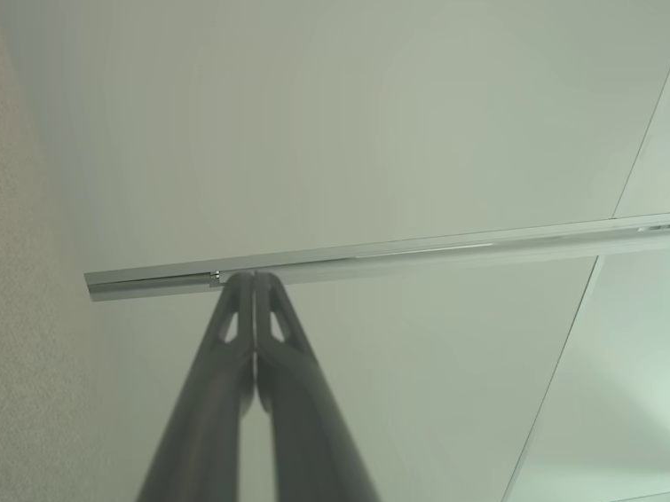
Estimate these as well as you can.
The range from the camera to point (65, 175) is 615 mm.
Along the camera's viewing axis, point (109, 208) is 662 mm out.
The estimated depth of point (421, 19) from the camera is 648 mm.
Measured from the camera, the closer of point (31, 399) and point (177, 150) is point (31, 399).
The camera is separated from point (455, 15) by 655 mm.
